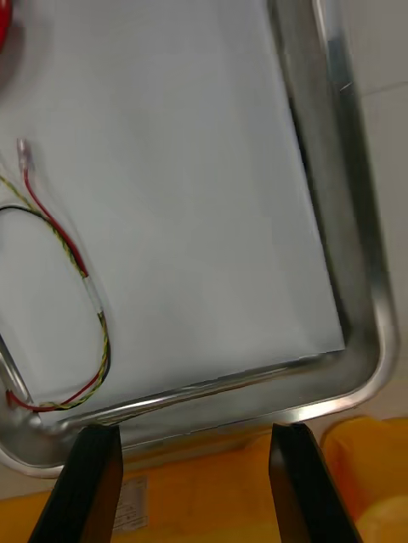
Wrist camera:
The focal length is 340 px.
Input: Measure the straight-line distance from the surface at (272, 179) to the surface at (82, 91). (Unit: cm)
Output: Around 11.3 cm
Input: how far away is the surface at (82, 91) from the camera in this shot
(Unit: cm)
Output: Around 17.7 cm
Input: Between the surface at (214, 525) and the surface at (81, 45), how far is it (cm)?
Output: Around 26.9 cm
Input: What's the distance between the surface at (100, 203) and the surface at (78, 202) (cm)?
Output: Around 1.3 cm
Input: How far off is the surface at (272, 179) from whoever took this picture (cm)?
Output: Around 18.9 cm
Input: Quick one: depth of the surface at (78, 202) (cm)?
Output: Around 19.4 cm
